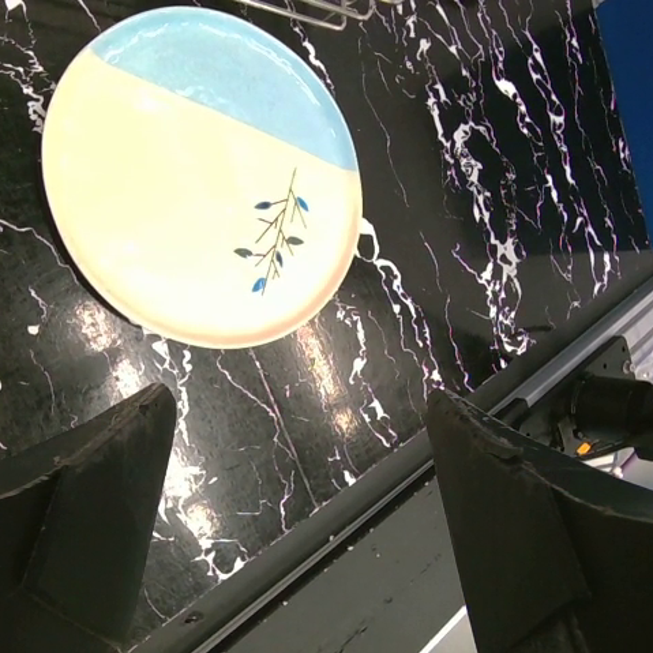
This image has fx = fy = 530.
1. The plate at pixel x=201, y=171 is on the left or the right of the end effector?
Left, I think.
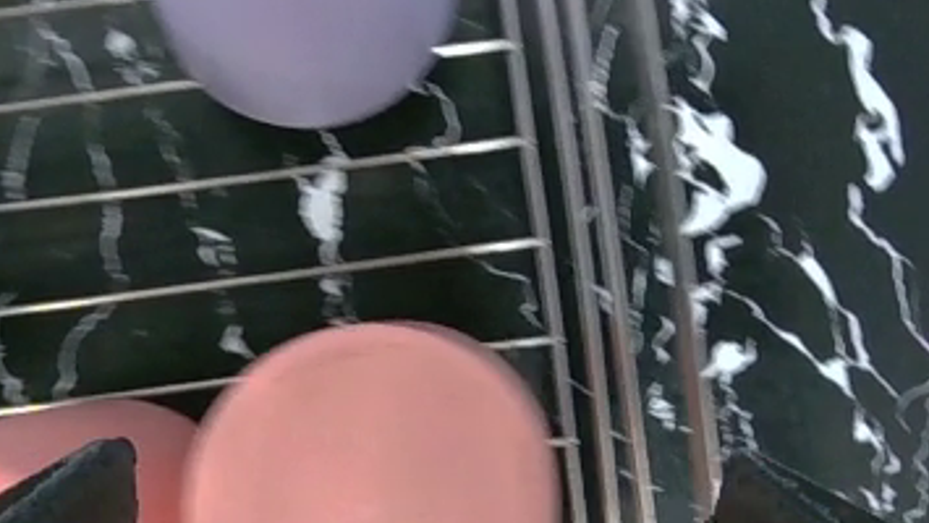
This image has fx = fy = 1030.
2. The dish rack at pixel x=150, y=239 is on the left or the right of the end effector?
Left, I think.
